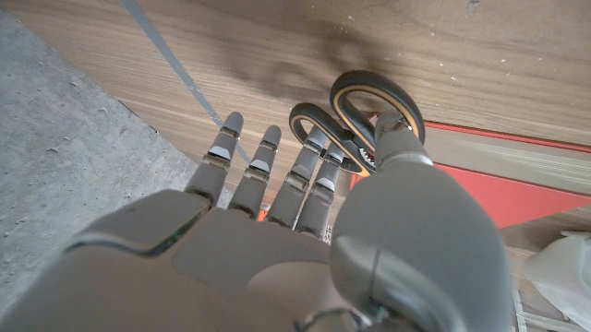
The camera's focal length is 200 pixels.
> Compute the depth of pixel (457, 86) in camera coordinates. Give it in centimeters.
The camera is 13.6 centimeters from pixel (457, 86).
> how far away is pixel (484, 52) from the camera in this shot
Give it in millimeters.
115 millimeters or so.
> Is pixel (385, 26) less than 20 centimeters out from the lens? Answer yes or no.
Yes
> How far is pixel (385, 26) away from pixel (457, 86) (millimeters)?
Close to 63 millimeters.
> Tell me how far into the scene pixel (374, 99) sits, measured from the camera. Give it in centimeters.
Looks like 16.8 centimeters.
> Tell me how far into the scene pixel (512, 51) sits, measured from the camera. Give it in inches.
Depth: 4.3 inches.
